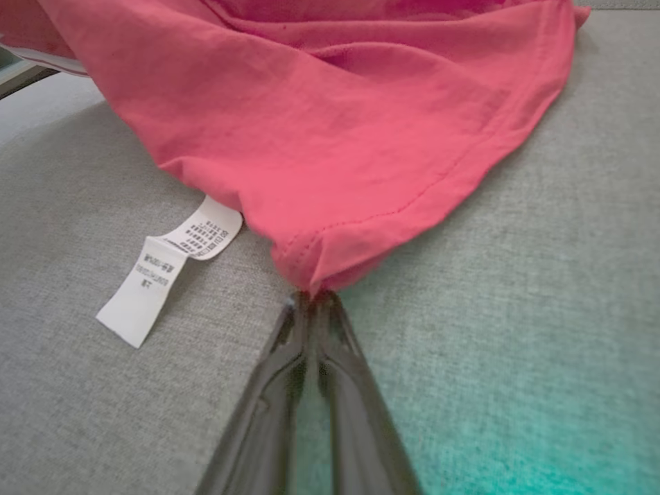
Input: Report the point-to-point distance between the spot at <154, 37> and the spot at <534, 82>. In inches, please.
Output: 6.1
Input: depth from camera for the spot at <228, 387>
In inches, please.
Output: 3.5
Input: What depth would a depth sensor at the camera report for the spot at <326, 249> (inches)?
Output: 3.7
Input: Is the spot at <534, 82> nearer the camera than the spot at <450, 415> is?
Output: no
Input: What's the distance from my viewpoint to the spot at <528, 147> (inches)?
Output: 5.1
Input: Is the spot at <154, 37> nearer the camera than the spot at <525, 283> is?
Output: no
